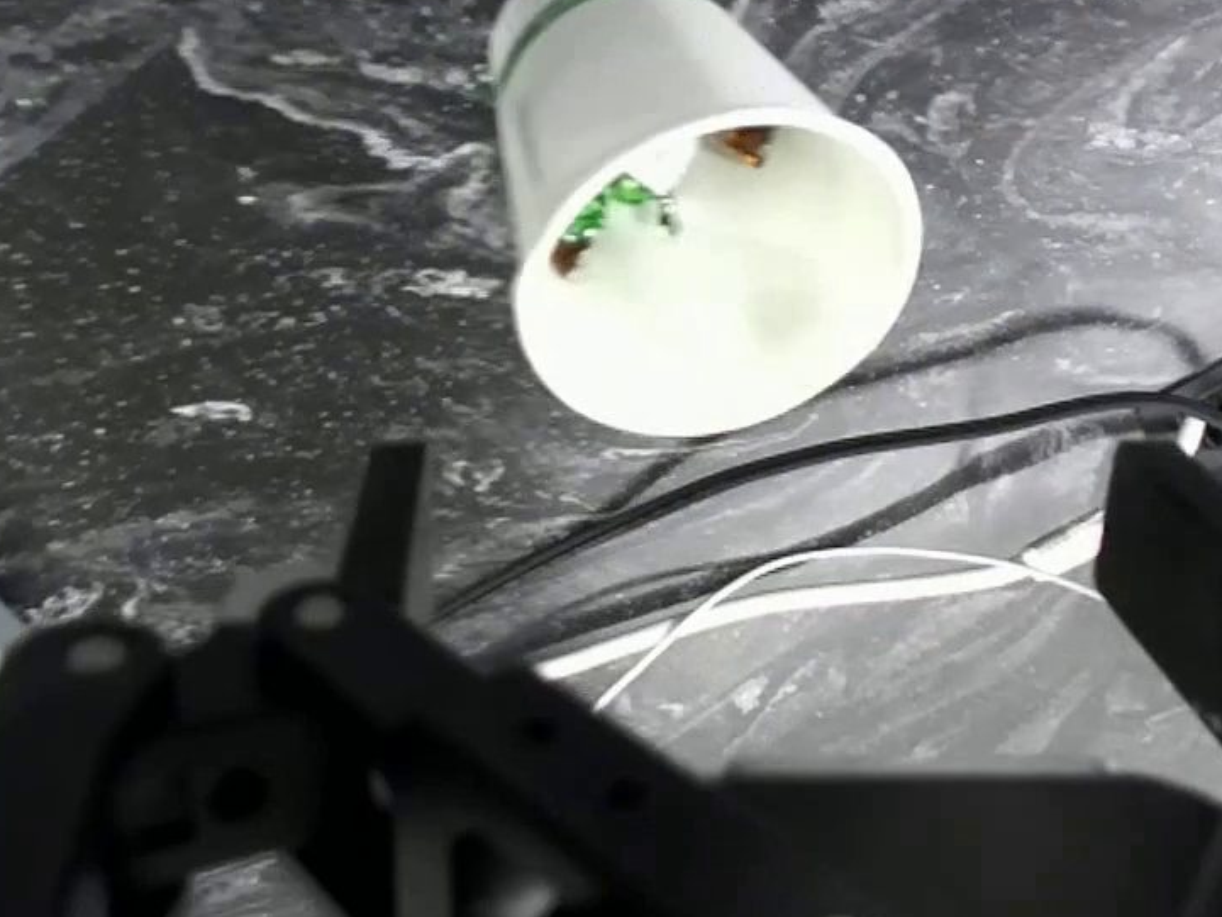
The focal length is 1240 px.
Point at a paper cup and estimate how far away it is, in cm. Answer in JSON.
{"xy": [697, 321], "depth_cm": 29.6}
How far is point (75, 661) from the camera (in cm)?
10.4
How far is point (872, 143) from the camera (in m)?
0.249
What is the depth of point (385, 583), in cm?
12.4
